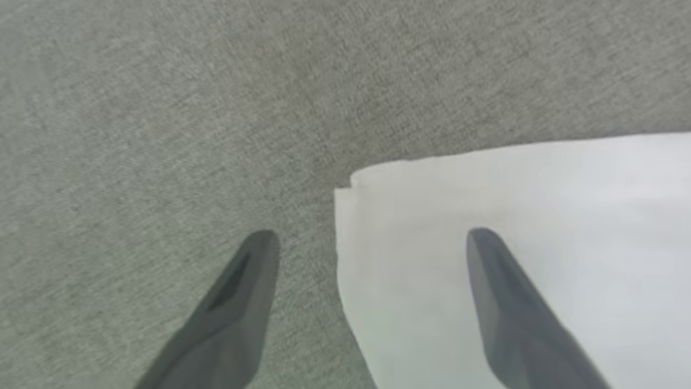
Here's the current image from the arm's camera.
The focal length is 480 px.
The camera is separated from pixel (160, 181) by 131 millimetres.
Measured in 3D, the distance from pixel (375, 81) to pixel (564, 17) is 54 millimetres.
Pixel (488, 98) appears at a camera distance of 125 millimetres.
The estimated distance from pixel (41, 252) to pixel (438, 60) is 117 millimetres.
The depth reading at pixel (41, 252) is 132 millimetres.
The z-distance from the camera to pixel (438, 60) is 127 millimetres.
